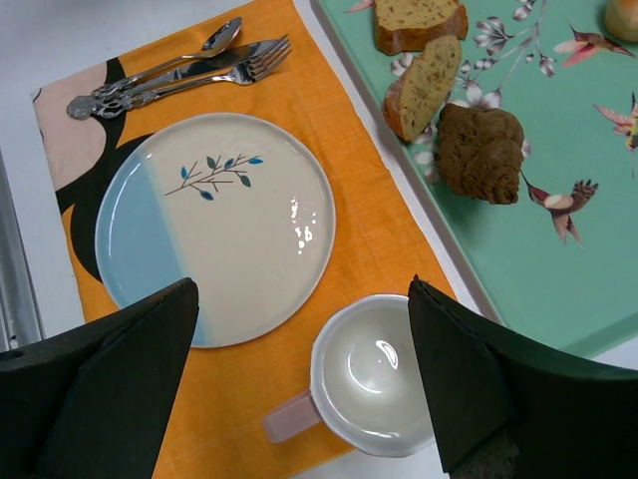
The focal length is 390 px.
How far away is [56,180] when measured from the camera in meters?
0.37

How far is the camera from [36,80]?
40.2 centimetres

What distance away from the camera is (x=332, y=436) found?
294 mm

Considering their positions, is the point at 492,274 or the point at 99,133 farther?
the point at 99,133

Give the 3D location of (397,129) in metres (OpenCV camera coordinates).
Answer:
(0.065, -0.097, 0.326)

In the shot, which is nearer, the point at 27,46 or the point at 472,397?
the point at 472,397

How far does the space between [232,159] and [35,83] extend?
0.783 feet

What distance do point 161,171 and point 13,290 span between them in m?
0.17

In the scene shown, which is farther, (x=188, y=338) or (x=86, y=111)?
(x=86, y=111)

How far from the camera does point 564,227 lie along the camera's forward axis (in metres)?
0.33

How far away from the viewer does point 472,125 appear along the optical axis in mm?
295

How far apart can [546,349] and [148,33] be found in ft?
1.53

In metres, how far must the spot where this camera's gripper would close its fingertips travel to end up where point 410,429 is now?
0.11

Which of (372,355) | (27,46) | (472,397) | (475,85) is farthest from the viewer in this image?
(27,46)

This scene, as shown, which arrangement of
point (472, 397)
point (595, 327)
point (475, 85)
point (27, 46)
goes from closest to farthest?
point (472, 397) → point (595, 327) → point (475, 85) → point (27, 46)

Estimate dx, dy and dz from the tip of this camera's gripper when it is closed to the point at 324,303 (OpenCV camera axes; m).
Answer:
(0.011, 0.031, 0.172)

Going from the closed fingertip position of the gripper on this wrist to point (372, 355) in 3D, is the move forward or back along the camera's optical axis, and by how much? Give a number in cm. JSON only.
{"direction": "forward", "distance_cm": 8.8}

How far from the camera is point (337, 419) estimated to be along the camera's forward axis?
205mm

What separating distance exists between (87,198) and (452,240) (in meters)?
0.33

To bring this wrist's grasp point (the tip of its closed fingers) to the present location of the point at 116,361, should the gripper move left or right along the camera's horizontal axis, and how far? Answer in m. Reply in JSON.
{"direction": "left", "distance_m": 0.040}

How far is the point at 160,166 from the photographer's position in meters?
0.36

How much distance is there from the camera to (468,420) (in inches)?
3.62

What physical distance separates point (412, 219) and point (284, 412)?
0.19 metres

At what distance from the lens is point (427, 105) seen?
1.099ft

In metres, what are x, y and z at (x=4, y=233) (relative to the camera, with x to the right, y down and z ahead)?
(-0.294, -0.012, 0.360)

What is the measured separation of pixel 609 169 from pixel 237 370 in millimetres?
359

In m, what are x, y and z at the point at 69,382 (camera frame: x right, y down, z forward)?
(-0.046, 0.025, 0.071)
